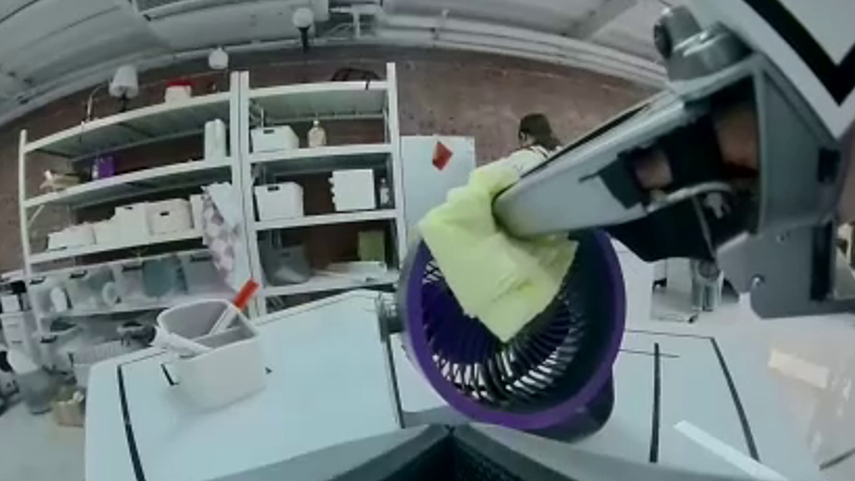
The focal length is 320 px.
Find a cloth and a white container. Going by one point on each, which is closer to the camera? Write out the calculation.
Cloth: pixel (502, 279), depth: about 16.3 cm
White container: pixel (274, 201), depth: about 178.9 cm
Comparison: 16.3 < 178.9
Closer: cloth
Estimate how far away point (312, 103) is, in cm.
198.9
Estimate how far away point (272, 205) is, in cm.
178.9
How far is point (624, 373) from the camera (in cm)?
31.9
